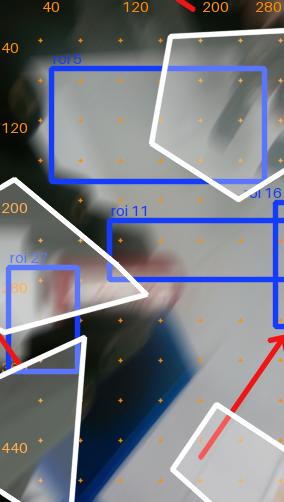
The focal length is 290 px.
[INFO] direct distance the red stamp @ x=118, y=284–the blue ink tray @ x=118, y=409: 153mm
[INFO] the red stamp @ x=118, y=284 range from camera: 88mm
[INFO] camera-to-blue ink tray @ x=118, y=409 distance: 201mm
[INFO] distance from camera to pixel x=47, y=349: 75mm
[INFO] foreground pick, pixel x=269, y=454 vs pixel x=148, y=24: pixel x=269, y=454
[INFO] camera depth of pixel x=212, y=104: 327mm
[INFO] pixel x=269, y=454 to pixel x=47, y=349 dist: 374mm
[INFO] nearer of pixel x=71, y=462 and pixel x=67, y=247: pixel x=67, y=247
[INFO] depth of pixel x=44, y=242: 78mm
